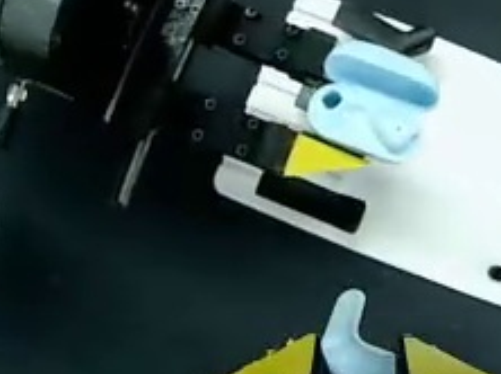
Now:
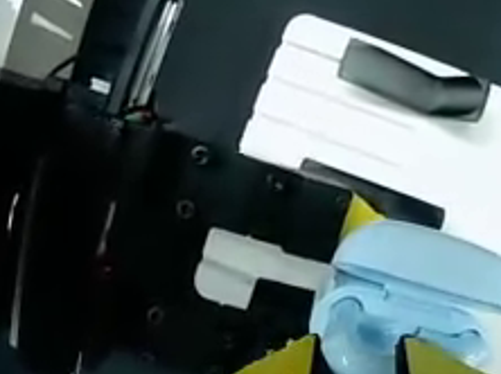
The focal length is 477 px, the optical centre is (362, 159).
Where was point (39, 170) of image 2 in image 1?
[156, 8]
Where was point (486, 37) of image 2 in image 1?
[440, 10]
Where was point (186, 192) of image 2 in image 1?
[240, 31]
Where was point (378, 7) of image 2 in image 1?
out of view
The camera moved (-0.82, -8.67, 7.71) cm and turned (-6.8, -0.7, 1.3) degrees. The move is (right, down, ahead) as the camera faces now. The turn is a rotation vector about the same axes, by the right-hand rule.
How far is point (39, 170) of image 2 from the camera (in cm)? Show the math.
In image 1: (156, 8)
Lens distortion: too large to triangulate
Estimated depth ≈ 9.7 cm
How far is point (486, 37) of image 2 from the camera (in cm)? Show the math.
In image 1: (440, 10)
Lens distortion: too large to triangulate
Estimated depth ≈ 24.9 cm
